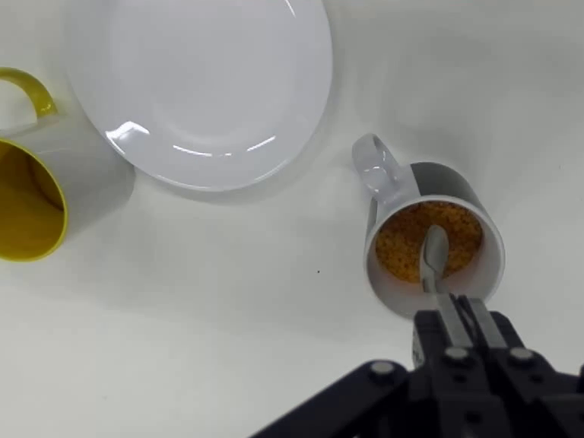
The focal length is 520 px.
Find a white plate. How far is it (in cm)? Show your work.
Position in the image: (199, 68)
Opposite edges: (74, 92), (328, 92)
Span in pixels = 328 - 74 = 254 px
Physical span: about 18.3 cm
Distance from the camera = focal length * physical span / span in pixels = 520 * 18.3 / 254 = 37.5 cm
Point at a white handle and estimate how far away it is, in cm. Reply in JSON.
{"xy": [388, 179], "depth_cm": 32.5}
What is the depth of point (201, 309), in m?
0.463
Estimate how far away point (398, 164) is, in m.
0.401
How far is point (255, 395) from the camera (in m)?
0.499
